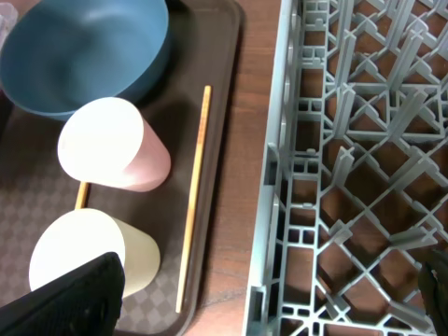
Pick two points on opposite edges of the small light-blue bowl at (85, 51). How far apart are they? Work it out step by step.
Actual size ≈ 19.3 cm
Opposite edges: (0, 60), (167, 60)
Size in pixels = 167 - 0 = 167 px
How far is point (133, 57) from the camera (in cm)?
37.9
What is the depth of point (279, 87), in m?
0.23
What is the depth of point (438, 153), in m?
0.29
